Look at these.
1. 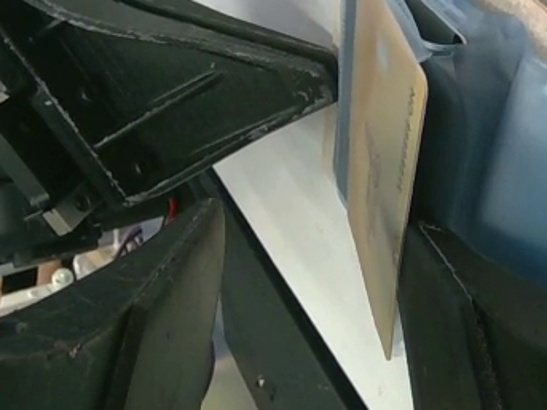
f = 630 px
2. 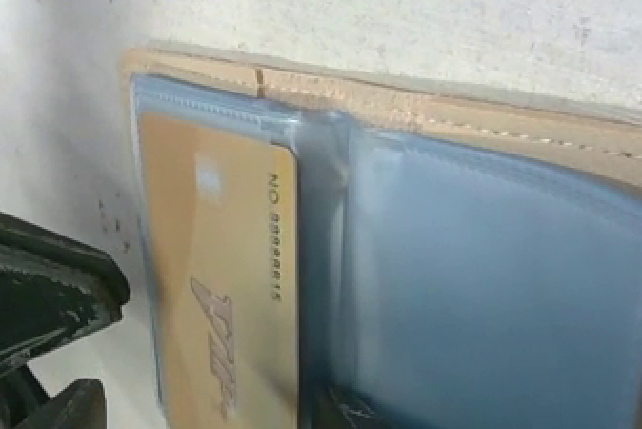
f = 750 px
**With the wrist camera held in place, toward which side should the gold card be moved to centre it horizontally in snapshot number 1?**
Left.

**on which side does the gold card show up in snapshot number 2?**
Left.

